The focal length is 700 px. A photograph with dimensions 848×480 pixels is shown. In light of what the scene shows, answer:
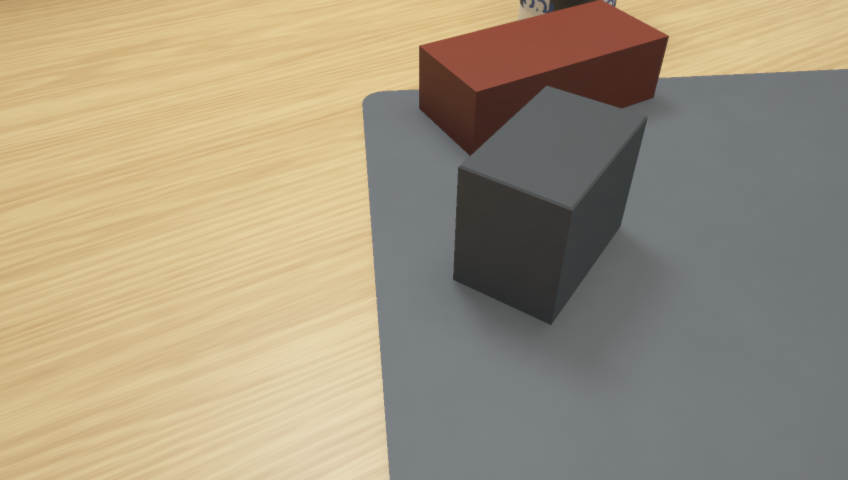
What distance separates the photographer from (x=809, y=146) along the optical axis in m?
0.39

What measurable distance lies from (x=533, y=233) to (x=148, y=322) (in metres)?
0.17

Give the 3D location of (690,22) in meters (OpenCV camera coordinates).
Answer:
(0.199, -0.162, 0.520)

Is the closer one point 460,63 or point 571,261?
point 571,261

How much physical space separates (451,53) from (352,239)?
12.6 centimetres

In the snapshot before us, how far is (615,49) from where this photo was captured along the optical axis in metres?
0.39

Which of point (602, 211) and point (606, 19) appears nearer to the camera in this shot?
point (602, 211)

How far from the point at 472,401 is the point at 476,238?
6.6 cm

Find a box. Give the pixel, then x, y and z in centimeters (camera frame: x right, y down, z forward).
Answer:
(544,200), at (4.4, -1.4, 25.4)

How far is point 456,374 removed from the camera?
0.890 feet

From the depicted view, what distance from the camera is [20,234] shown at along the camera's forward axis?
33.6 cm

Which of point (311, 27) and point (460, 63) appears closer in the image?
point (460, 63)

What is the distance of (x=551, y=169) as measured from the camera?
0.27 m

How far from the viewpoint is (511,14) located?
529mm

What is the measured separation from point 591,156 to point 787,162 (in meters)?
0.17

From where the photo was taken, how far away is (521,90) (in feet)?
1.21

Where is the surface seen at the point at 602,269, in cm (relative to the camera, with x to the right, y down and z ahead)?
(8.1, 1.3, 31.6)

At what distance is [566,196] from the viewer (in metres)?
0.25
